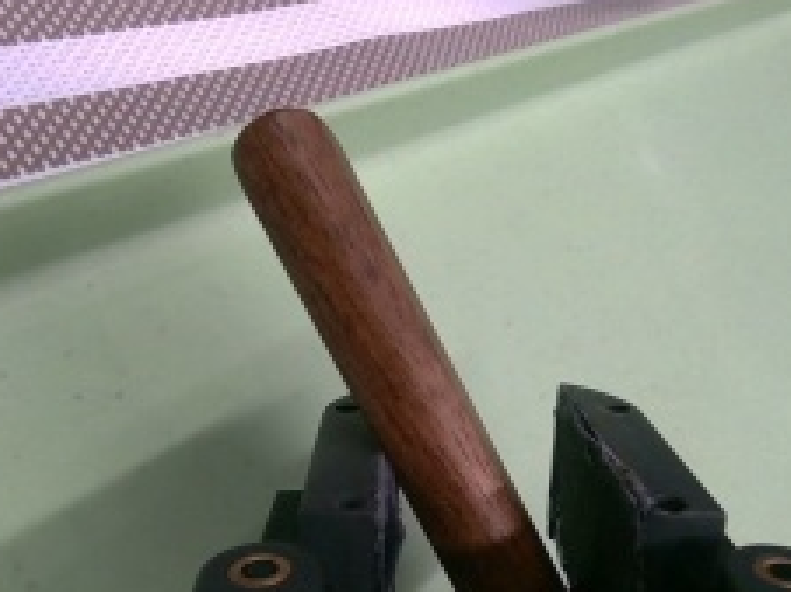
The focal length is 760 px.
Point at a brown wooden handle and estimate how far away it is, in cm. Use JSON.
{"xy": [404, 334], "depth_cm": 7.7}
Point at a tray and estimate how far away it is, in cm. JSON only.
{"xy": [106, 418], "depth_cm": 10.4}
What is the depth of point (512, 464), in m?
0.14
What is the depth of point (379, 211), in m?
0.14
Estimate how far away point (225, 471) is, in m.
0.11
